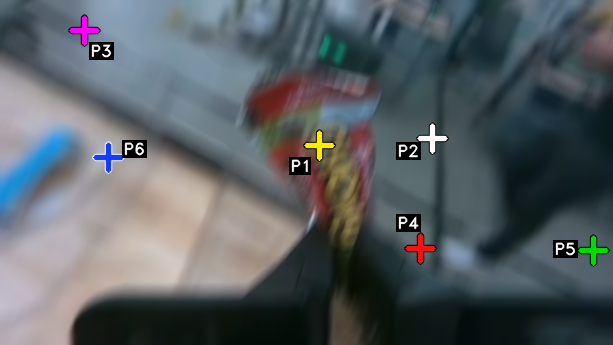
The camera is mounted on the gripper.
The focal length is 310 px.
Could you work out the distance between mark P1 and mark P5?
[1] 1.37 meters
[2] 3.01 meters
2
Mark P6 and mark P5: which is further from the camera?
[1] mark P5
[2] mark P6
1
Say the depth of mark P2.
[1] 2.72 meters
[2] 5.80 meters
1
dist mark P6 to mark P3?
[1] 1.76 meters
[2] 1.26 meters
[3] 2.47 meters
3
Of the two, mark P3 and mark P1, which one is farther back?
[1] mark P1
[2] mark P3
2
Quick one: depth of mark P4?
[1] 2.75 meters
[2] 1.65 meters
2
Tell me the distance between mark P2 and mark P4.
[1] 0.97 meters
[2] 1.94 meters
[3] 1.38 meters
3
